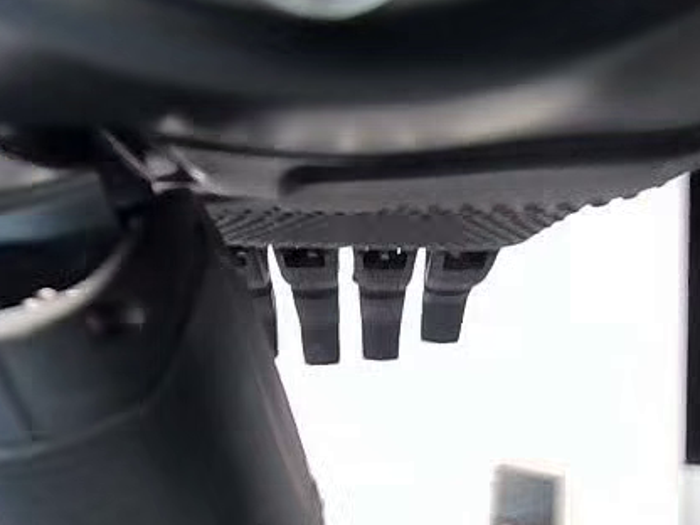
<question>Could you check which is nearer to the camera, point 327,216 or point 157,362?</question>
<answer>Point 157,362.</answer>
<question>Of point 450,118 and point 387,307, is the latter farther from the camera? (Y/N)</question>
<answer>Y</answer>
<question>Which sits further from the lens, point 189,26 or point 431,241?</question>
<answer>Looks like point 431,241.</answer>
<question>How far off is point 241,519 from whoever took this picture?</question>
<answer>Estimated at 5.9 cm.</answer>
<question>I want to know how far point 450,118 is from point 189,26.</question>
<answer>approx 2.5 cm</answer>
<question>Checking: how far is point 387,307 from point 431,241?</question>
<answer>I get 7.5 cm.</answer>
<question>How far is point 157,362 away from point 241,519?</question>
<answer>Looks like 2.3 cm.</answer>
